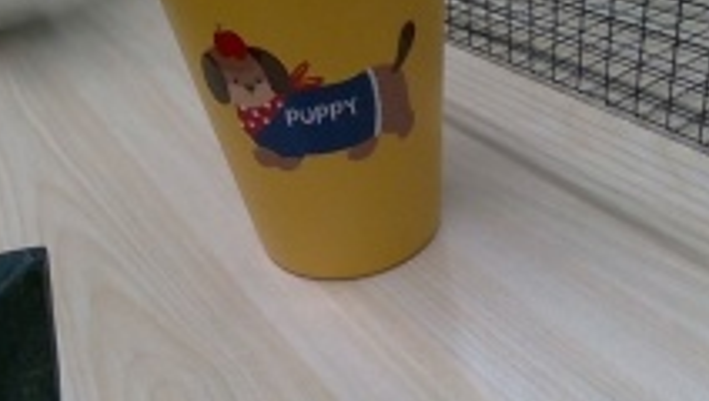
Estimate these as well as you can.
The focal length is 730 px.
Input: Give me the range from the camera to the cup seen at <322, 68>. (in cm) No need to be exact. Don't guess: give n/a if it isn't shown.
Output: 17 cm
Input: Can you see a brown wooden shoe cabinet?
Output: no
